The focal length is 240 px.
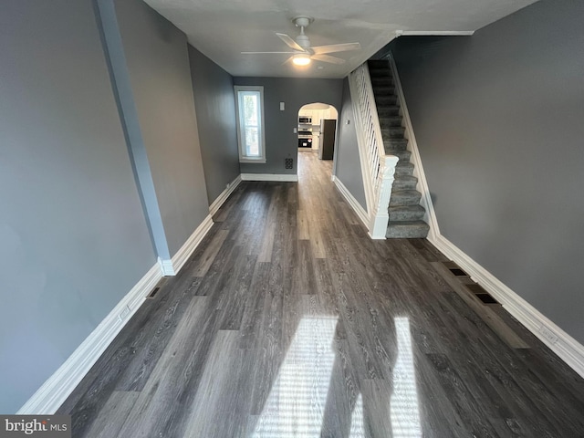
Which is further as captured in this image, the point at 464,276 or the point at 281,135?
the point at 281,135

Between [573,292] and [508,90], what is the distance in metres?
1.63

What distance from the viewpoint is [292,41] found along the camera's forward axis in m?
2.23

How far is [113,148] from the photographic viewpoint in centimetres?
175

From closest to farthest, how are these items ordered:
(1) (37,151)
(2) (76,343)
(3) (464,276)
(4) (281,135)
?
1. (1) (37,151)
2. (2) (76,343)
3. (3) (464,276)
4. (4) (281,135)

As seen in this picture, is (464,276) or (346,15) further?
(464,276)

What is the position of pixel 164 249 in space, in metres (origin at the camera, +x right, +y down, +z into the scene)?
(-1.23, 0.29, 2.36)

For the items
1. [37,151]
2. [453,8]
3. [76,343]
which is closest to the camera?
[37,151]

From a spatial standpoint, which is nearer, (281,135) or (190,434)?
(190,434)

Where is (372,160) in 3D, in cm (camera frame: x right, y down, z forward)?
(116, -84, 351)

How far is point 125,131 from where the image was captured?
187cm

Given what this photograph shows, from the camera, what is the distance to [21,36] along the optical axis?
44.9 inches

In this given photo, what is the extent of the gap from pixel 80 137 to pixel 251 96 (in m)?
4.62

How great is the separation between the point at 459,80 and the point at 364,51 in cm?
116

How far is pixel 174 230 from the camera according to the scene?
2.48 meters

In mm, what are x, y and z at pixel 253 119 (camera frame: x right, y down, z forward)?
(-896, -2288, 5656)

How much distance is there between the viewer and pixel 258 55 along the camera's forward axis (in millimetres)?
3371

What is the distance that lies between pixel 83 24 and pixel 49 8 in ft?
0.73

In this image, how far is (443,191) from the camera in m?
3.00

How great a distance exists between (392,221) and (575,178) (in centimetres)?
187

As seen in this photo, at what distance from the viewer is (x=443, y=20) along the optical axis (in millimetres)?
2141

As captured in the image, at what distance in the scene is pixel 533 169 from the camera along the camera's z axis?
6.15ft

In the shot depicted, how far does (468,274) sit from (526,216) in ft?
2.70
